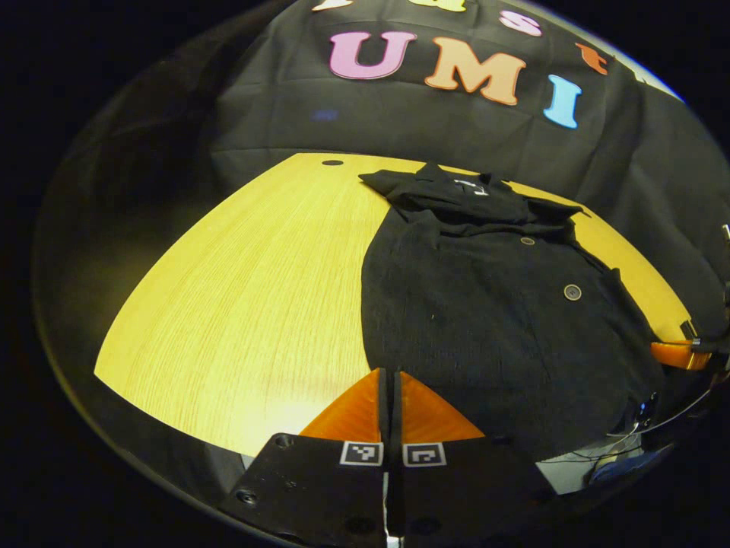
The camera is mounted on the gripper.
1. How far away from the viewer does the dark buttoned garment near column 493, row 304 sit, in inches? Use a full sentence.
The depth of the dark buttoned garment near column 493, row 304 is 7.2 in.
2. Distance of the spot at pixel column 442, row 321 from the lens, in inches? Use a full sentence.
The spot at pixel column 442, row 321 appears at a camera distance of 6.6 in.
3. What's the front-to-back distance from the spot at pixel column 297, row 404 to the spot at pixel column 244, row 337, relative to the camera, in inches? Use a full sentence.
The distance from the camera to the spot at pixel column 244, row 337 minus the distance to the spot at pixel column 297, row 404 comes out to 1.2 in.
4. Tell me which of the spot at pixel column 477, row 304 and the spot at pixel column 323, row 334 is more distant from the lens. Use a full sentence.
Given the spot at pixel column 477, row 304 and the spot at pixel column 323, row 334, the farther one from the lens is the spot at pixel column 477, row 304.
5. camera-to-tabletop near column 242, row 304 minus camera-to-spot at pixel column 449, row 407, in inches? Use a full sentence.
How much farther the tabletop near column 242, row 304 is than the spot at pixel column 449, row 407 from the camera: 3.0 in.
6. Straight-line distance, the dark buttoned garment near column 493, row 304 to the tabletop near column 242, row 304, in inches? Use a full sentence.
distance from the dark buttoned garment near column 493, row 304 to the tabletop near column 242, row 304 is roughly 8.1 in
7. how far is the spot at pixel column 442, row 321 from the spot at pixel column 477, row 304 in real life
Measure in inches. Use a full sentence.
distance from the spot at pixel column 477, row 304 to the spot at pixel column 442, row 321 is roughly 1.6 in
